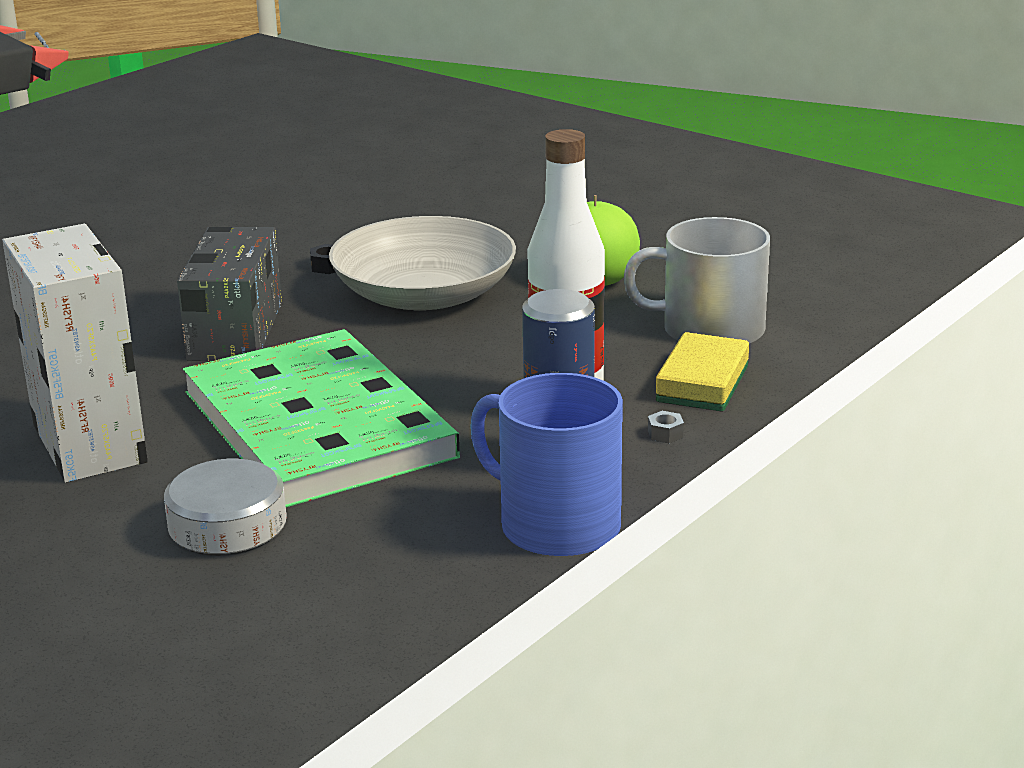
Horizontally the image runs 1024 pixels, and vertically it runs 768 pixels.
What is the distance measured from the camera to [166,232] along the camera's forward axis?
173.9 cm

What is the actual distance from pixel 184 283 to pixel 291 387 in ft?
0.481

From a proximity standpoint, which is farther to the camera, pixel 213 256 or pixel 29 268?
pixel 213 256

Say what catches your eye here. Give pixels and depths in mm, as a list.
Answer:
- box (229,292): 1439 mm
- nut (665,426): 1323 mm

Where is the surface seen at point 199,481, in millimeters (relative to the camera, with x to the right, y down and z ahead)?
(-225, 70, 1219)

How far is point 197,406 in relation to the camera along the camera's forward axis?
4.582 ft

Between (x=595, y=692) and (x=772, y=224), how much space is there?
1.076 meters

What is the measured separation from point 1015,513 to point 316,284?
2.465 feet

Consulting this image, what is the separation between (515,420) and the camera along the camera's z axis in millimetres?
1155

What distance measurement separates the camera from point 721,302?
1.454 m

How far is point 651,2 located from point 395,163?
98.92 inches

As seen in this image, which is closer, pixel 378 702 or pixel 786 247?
pixel 378 702

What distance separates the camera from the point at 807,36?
414.5 centimetres

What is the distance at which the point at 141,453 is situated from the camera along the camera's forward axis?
4.296ft

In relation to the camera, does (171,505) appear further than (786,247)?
No

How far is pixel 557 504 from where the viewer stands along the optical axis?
1.168 meters

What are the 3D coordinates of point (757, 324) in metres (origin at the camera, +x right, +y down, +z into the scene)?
(0.214, -0.052, 1.481)

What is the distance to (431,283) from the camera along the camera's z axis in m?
1.601
